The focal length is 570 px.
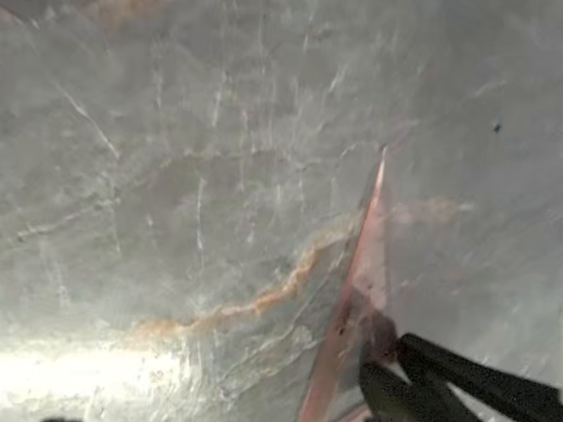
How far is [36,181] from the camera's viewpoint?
5.82 inches

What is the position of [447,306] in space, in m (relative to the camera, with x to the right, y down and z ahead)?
(0.074, 0.039, 0.283)

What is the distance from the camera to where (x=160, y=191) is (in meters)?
0.172

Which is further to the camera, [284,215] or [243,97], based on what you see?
[284,215]

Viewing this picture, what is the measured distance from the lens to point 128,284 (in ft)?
0.572

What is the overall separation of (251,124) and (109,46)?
5.4cm

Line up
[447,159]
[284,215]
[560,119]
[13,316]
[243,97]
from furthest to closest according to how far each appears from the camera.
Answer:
[560,119], [447,159], [284,215], [243,97], [13,316]

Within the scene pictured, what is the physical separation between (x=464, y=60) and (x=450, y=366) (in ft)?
0.374

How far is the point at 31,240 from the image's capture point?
0.152m

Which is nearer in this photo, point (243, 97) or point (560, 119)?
point (243, 97)

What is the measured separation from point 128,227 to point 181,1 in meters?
0.064

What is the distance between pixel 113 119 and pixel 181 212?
37 millimetres

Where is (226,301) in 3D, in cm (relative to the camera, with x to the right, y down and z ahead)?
(-2.0, 2.8, 20.0)

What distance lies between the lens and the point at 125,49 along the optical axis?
152 millimetres

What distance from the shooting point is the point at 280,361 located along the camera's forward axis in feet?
0.737

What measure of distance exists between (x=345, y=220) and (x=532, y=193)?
12.7cm

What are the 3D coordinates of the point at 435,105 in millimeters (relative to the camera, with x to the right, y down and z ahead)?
(61, -41, 239)

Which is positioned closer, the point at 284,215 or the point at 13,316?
the point at 13,316

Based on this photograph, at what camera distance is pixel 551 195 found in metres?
0.315

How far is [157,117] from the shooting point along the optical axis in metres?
0.164

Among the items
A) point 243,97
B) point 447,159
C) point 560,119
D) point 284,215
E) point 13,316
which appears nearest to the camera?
point 13,316

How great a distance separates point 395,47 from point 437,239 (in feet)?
0.285

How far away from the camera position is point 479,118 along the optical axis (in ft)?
0.852
